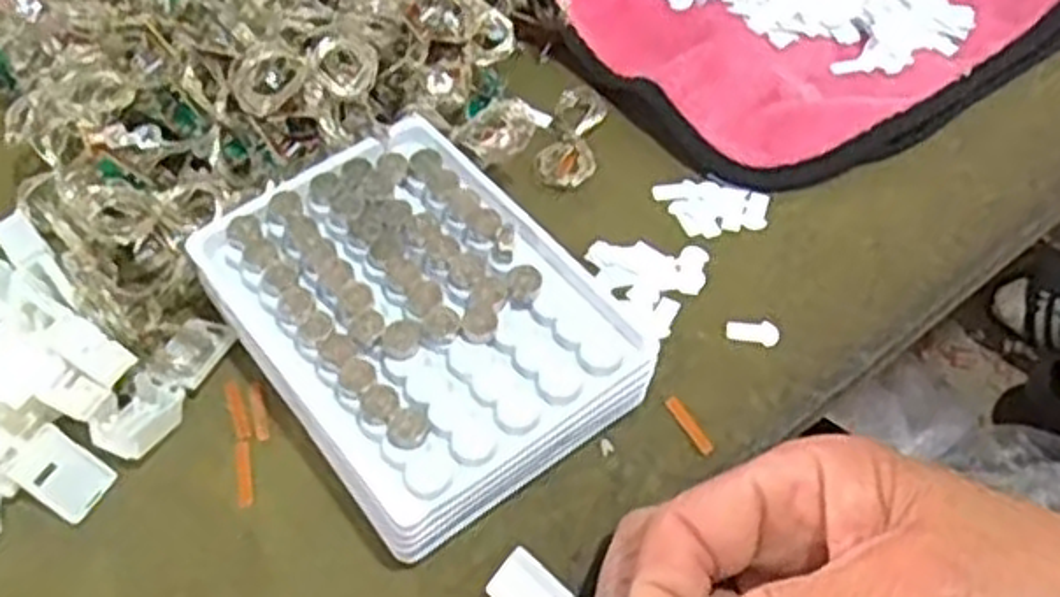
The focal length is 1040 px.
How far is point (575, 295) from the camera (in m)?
0.317
